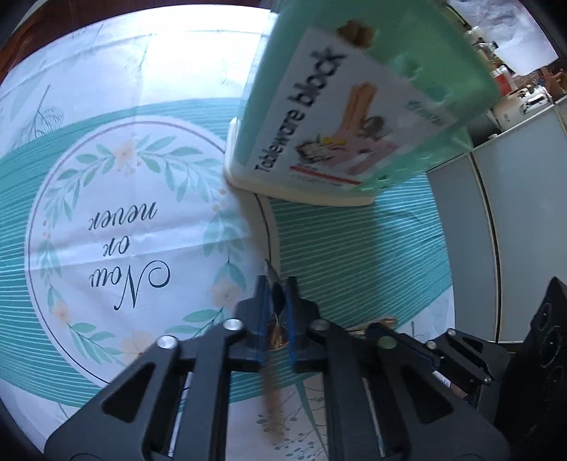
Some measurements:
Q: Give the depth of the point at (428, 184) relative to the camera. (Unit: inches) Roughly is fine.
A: 9 in.
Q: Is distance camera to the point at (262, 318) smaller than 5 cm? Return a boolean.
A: False
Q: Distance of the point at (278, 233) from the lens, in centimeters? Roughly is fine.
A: 15 cm.
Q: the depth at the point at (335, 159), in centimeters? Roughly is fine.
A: 10 cm.
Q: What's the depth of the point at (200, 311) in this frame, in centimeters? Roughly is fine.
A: 12 cm.
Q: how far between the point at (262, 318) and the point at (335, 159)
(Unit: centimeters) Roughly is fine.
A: 8 cm.
